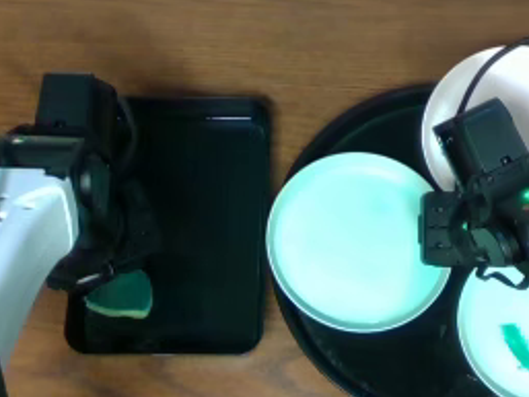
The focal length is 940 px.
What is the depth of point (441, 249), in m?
0.824
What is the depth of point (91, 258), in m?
0.760
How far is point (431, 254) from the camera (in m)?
0.822
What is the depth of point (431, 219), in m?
0.824
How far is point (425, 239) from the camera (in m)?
0.822
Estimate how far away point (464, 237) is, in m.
0.793
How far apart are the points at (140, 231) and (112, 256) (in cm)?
3.3
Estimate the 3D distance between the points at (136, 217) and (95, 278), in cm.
6.3
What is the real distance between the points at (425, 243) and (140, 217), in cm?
24.6
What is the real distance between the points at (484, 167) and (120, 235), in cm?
30.1
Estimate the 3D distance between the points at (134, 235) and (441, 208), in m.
0.266
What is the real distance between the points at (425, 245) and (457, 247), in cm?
2.9
